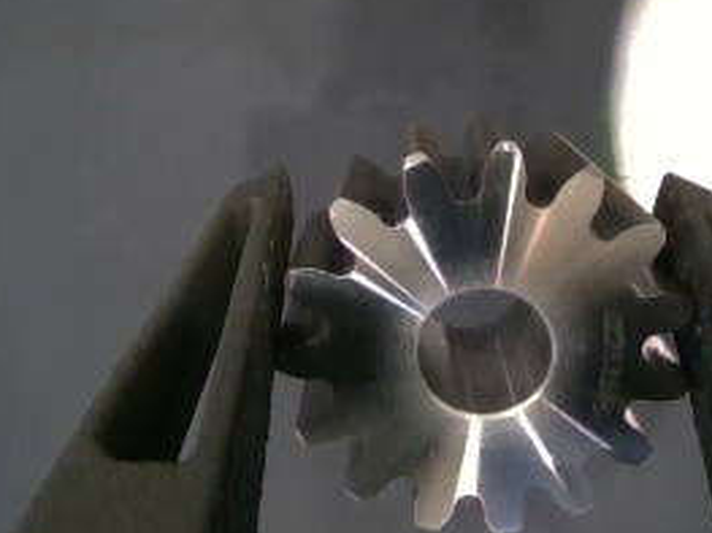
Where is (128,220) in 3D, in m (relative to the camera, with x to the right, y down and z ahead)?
(-0.055, -0.011, 0.216)

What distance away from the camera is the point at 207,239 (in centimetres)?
10.0

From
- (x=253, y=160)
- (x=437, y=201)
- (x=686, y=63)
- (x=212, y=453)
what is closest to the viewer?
(x=212, y=453)

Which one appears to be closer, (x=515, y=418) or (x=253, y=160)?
(x=515, y=418)

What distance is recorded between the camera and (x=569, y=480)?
4.31 inches

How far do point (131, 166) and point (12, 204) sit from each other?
3.2 centimetres

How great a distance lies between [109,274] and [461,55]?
102 millimetres

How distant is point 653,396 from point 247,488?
2.00 inches

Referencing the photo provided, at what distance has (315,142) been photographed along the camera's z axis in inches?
8.07

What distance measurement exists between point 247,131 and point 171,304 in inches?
4.61

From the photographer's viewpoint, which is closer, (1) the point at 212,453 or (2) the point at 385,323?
(1) the point at 212,453

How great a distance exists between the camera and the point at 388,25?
19.2 cm

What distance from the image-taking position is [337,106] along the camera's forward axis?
0.20 meters

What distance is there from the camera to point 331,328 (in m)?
0.11

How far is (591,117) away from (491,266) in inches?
4.20

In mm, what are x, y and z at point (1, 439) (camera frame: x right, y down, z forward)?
(-96, 47, 246)

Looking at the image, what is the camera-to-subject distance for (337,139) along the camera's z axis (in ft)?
0.67

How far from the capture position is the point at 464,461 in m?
0.11

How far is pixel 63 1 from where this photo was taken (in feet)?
0.64

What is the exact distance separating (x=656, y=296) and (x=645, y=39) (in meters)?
0.10

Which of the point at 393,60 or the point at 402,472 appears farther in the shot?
the point at 393,60

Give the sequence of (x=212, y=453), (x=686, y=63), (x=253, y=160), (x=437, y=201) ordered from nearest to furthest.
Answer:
(x=212, y=453) → (x=437, y=201) → (x=686, y=63) → (x=253, y=160)

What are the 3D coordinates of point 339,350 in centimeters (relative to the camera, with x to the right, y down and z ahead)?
(-0.2, 1.0, 10.7)
